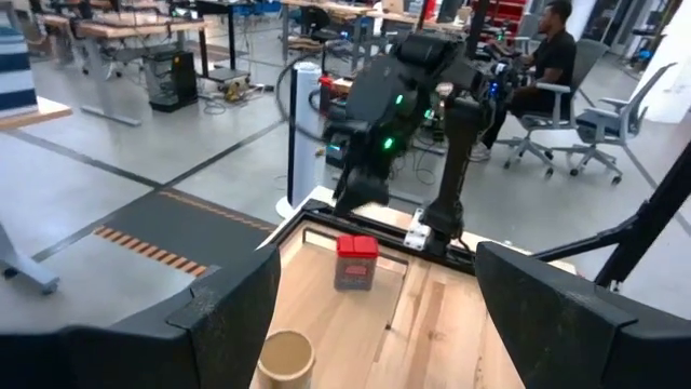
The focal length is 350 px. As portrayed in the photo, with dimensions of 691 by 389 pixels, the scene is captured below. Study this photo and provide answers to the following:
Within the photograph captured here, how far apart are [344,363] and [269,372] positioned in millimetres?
155

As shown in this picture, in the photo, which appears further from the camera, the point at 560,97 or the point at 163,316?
the point at 560,97

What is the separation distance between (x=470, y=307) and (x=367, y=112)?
568 millimetres

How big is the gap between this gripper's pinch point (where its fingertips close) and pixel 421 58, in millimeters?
385

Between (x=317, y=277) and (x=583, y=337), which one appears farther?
(x=317, y=277)

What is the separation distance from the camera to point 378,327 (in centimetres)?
52.6

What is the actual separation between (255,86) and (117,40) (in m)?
1.549

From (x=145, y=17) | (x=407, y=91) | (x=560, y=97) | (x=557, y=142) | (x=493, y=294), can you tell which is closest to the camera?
(x=493, y=294)

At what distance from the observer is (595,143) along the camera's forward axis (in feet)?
10.509

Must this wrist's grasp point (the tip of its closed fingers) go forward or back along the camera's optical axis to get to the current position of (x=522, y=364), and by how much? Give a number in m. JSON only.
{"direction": "back", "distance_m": 0.018}

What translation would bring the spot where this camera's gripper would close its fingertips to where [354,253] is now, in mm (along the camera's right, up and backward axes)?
(1, -68, -436)

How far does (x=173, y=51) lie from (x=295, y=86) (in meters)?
2.279

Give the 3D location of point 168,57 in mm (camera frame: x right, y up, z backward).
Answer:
(-1758, 1373, -3410)

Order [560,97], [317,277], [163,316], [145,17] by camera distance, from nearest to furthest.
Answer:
[163,316] < [317,277] < [560,97] < [145,17]

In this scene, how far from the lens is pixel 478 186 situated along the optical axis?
2.918 m

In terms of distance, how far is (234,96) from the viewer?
4063mm

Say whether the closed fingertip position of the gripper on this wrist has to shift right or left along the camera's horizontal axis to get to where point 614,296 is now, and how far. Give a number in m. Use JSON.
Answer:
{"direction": "right", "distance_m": 0.042}

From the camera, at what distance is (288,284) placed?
577mm

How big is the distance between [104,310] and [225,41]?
428.9 centimetres

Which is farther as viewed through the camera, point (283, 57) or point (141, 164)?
point (283, 57)

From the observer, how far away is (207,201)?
2.350 m

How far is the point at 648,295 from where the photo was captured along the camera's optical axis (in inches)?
79.74

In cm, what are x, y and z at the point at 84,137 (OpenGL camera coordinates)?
(-222.7, 50.6, -292.9)

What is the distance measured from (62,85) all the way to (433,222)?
4.686 m

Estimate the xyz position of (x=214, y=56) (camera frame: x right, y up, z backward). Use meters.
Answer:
(-1.825, 1.925, -4.756)

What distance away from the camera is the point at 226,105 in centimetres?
393.9

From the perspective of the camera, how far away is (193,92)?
384.6 centimetres
